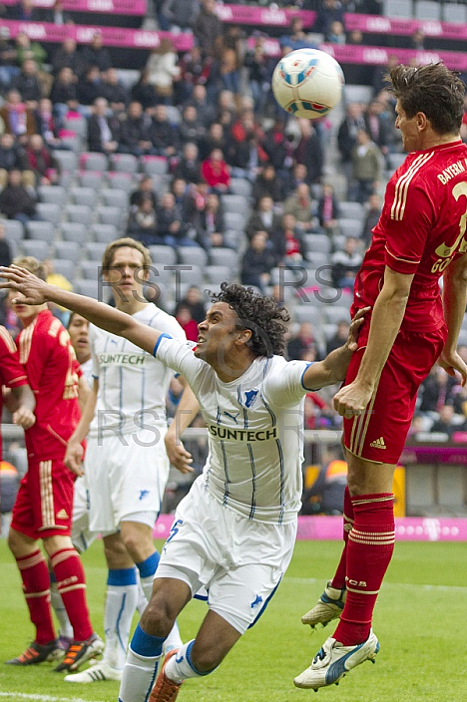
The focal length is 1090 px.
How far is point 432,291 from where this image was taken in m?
4.94

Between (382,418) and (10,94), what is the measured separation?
56.3 ft

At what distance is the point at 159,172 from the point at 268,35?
5881 millimetres

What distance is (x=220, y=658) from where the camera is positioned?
4888 mm

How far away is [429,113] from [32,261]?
131 inches

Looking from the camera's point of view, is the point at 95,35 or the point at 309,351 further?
the point at 95,35

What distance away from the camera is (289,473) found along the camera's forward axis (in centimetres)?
527

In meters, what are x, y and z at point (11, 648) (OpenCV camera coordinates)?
(-1.61, 2.16, 7.93)

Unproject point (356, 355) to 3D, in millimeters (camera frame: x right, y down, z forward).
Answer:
(543, 20, 4819)

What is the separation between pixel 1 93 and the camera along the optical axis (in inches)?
838

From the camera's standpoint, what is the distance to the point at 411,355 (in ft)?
16.1

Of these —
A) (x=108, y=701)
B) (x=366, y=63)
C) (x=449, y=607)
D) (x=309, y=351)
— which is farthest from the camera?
(x=366, y=63)

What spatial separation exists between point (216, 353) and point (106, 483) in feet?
7.62

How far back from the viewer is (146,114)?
2182 centimetres

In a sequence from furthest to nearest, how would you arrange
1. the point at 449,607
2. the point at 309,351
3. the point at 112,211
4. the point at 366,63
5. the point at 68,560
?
the point at 366,63
the point at 112,211
the point at 309,351
the point at 449,607
the point at 68,560

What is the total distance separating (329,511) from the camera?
15.3m

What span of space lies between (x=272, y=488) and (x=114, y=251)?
2439 millimetres

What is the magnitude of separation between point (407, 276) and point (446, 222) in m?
0.34

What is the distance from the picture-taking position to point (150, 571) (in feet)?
22.2

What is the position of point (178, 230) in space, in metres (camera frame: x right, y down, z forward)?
(-1.00, -2.18, 19.79)

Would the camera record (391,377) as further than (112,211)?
No

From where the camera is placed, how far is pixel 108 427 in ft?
23.3
